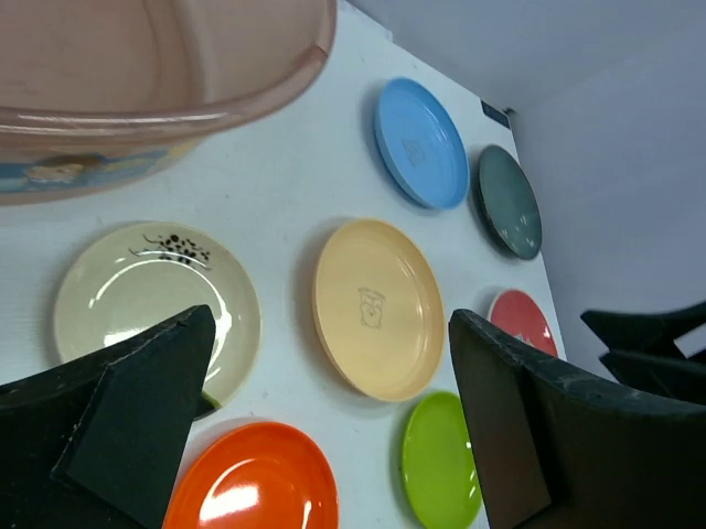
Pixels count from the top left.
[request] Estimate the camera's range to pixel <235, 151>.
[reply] roughly 41.8 cm
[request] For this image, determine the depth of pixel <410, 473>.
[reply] roughly 45.3 cm
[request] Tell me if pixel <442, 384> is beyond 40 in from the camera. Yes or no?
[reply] no
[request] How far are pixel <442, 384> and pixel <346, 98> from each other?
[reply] roughly 38.1 cm
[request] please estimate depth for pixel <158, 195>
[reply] roughly 35.5 cm
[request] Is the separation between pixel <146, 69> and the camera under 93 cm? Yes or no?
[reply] yes
